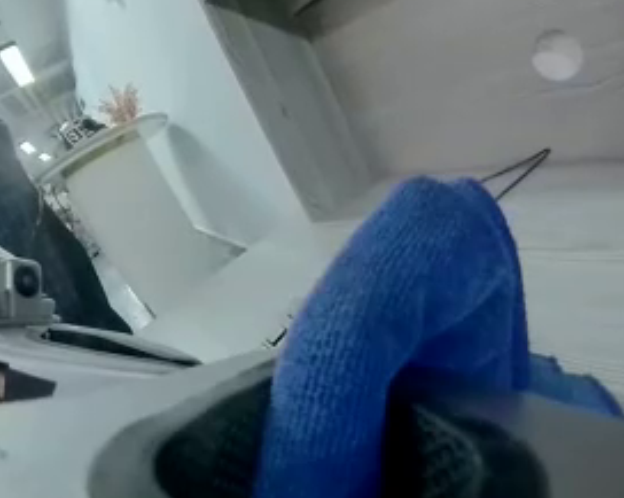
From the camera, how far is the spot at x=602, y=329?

Looks like 0.158 m.

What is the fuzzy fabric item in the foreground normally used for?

Wiping or drying things

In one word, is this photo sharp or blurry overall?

Blurry

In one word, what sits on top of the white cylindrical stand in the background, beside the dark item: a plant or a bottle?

Plant

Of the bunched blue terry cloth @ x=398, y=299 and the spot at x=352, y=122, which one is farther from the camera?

The spot at x=352, y=122.

